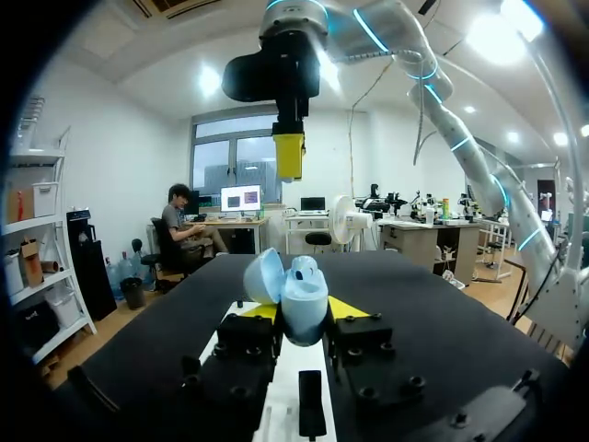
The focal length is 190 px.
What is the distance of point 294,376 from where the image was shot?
166mm

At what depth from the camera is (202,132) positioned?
112.76 inches

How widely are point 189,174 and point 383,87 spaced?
3.42 metres

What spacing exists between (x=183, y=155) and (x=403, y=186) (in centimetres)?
370.5

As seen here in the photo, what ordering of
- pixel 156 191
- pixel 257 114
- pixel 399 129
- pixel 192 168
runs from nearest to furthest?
pixel 156 191 < pixel 399 129 < pixel 257 114 < pixel 192 168

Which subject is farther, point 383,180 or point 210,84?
point 383,180

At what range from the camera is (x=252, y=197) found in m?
2.44

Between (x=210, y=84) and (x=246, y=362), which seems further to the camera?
(x=210, y=84)

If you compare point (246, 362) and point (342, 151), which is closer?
point (246, 362)

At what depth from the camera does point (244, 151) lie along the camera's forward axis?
2.92 m

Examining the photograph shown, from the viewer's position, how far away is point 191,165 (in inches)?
114.93

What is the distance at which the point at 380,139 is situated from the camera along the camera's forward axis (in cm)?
255.3

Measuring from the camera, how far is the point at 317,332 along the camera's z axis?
0.10 meters

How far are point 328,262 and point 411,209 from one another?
2.06 m

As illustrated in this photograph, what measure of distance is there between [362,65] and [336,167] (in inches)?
60.89

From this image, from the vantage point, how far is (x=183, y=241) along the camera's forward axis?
1.54 meters

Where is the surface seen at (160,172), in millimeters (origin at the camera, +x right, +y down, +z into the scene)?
(-2152, -794, 2264)

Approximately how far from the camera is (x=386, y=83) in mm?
1926

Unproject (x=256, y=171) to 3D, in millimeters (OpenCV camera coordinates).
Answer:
(-752, -857, 2961)

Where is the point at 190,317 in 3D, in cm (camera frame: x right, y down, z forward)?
(-20.1, 16.3, 27.4)

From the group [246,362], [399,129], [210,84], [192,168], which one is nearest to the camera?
[246,362]

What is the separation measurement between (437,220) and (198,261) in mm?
2208

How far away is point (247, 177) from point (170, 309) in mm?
2924
